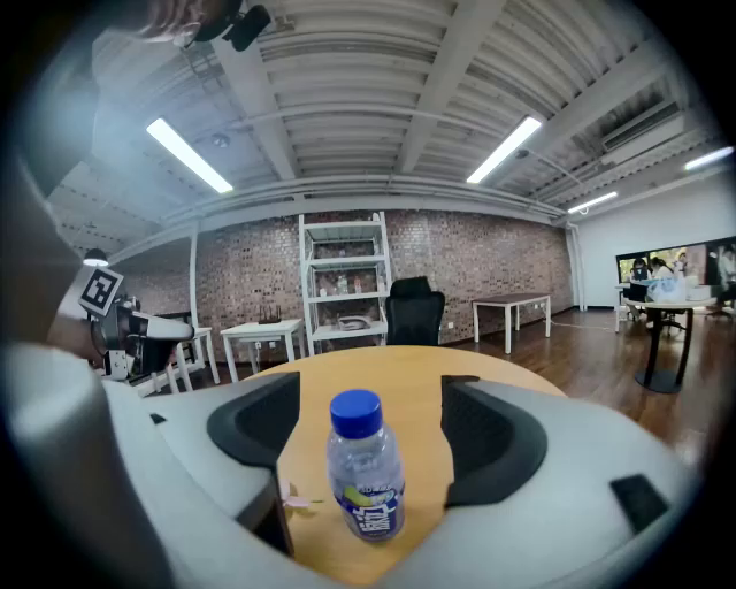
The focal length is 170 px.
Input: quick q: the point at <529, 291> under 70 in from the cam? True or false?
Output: False
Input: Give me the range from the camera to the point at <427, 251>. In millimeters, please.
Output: It's roughly 2552 mm from the lens.
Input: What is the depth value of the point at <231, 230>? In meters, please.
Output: Estimated at 2.27 m.
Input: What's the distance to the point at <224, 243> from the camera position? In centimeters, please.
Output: Approximately 225 cm.
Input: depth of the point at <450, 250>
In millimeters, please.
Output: It's about 2598 mm away.
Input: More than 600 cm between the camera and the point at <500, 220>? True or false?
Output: False
